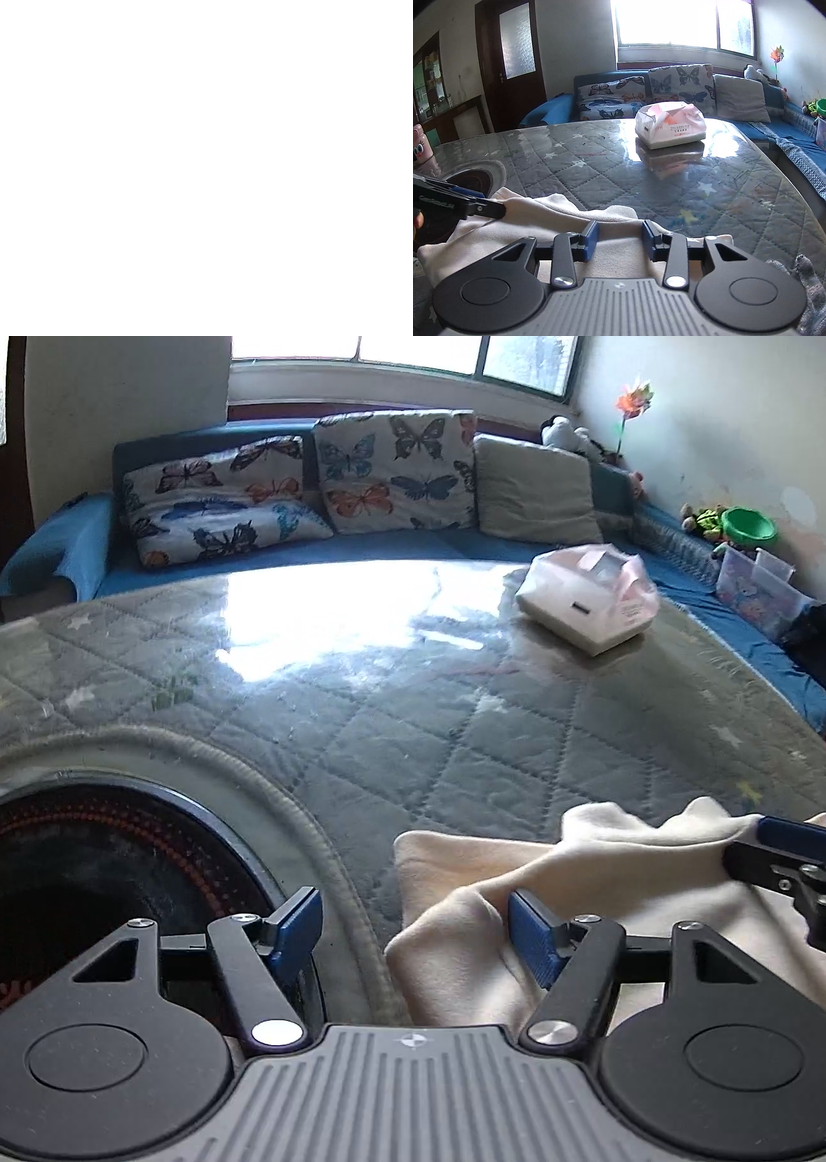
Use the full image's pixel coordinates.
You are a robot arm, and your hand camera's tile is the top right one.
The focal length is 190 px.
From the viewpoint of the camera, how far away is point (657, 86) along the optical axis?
151.4cm

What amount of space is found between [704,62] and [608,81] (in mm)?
1433

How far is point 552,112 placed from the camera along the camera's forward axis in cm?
120.2

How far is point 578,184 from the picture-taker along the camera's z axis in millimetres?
256

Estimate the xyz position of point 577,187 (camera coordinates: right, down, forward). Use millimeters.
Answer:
(-57, 12, 250)

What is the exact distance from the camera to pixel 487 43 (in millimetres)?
1494

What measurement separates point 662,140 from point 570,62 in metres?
1.80

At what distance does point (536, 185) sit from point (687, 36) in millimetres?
2746

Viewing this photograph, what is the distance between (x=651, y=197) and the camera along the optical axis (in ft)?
0.73

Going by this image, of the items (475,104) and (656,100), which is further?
(475,104)

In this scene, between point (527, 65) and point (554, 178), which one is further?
point (527, 65)

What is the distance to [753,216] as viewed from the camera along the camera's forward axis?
177 mm

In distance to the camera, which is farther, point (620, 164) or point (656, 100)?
point (656, 100)

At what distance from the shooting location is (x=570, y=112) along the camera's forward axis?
153.4 cm

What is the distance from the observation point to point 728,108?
1.46 meters

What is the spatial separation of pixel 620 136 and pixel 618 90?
1353mm

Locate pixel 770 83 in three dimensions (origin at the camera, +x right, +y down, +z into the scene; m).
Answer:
(1.732, -1.095, 1.477)
